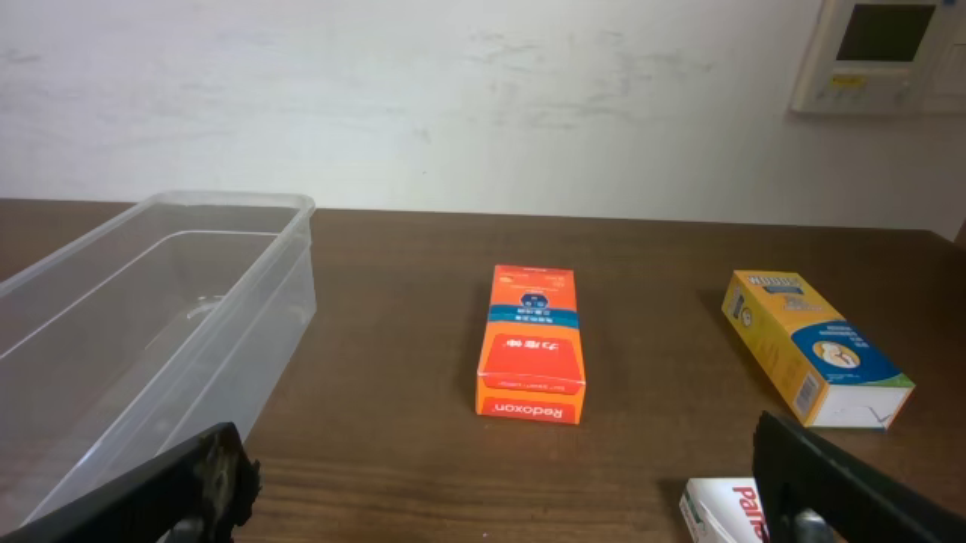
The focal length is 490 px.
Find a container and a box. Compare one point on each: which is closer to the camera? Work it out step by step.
Container: at (156, 317), depth ~ 38.8 cm
Box: at (842, 386), depth ~ 30.4 cm
Comparison: 30.4 < 38.8
Closer to the camera: box
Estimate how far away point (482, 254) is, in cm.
53.1
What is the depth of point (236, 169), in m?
0.608
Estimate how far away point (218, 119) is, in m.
0.576
